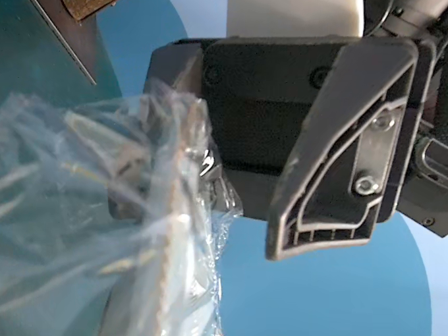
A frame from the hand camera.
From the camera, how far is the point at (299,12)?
Roughly 0.183 m
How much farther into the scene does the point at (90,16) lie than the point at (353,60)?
Roughly 0.379 m
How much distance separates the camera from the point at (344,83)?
Roughly 0.170 m
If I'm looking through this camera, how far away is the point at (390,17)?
Roughly 0.240 m
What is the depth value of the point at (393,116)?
Roughly 0.181 m
